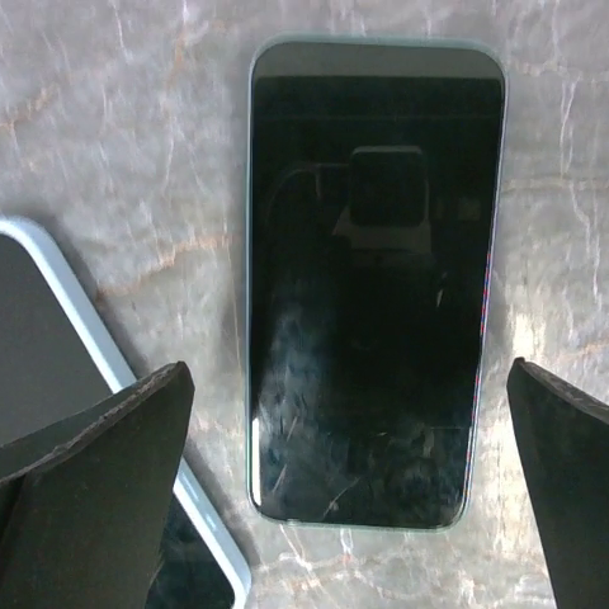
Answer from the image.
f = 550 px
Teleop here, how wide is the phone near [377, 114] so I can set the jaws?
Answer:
0.069 meters.
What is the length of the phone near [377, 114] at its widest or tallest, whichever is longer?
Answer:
0.145 meters.
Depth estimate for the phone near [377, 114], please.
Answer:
0.151 meters.
